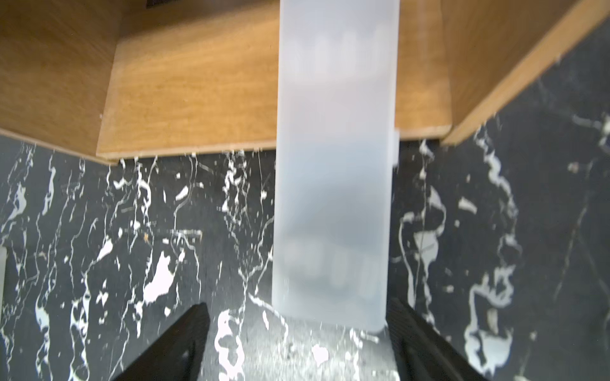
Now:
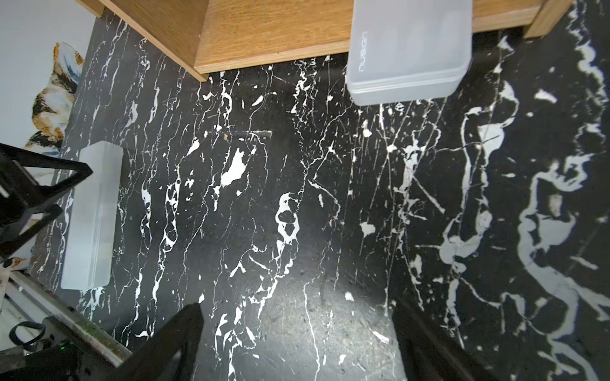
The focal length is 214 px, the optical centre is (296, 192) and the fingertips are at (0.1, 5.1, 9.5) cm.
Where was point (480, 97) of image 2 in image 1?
[412, 203]
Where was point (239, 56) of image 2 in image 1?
[152, 146]
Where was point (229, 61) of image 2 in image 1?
[140, 151]
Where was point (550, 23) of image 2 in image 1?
[462, 137]
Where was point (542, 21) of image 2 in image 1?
[455, 136]
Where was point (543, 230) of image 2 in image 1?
[487, 349]
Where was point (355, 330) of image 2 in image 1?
out of view
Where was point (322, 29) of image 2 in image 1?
[245, 125]
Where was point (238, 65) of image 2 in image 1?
[153, 154]
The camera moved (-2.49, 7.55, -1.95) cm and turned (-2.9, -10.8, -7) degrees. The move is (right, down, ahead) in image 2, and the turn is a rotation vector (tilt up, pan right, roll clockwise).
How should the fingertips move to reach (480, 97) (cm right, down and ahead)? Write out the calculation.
Same point in image 1: (412, 203)
Lens distortion: small
Without the rotation = (412, 203) rotated by (2.9, 10.8, 7) degrees = (468, 211)
Disparity in y = 211 - 97 = 114 px
Pixels from centre = 211 - 192 = 19 px
Depth = (focal length * move down - pixels from centre * move ahead) / disparity = (214 * 7.55 - 19 * (-1.95)) / 114 = (1615.7 - (-37.05)) / 114 = 1652.75 / 114 = 14.5 cm
Right of the camera ≈ 12.6 cm
Down from the camera ≈ -6.1 cm
Offset = (right, down, depth) - fingertips = (12.6, -6.1, 14.5) - (0.1, 5.1, 9.5) = (12.5, -11.2, 5.0) cm
Between the fingers? no
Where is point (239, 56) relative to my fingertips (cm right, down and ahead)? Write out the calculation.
Same point in image 1: (152, 146)
Lens distortion: small, but non-square pixels can throw off triangulation
Depth ≈ 23.5 cm
Right of the camera ≈ -6.2 cm
Down from the camera ≈ -14.1 cm
Offset = (right, down, depth) - fingertips = (-6.2, -14.1, 23.5) - (0.1, 5.1, 9.5) = (-6.3, -19.2, 14.0) cm
Between the fingers? no
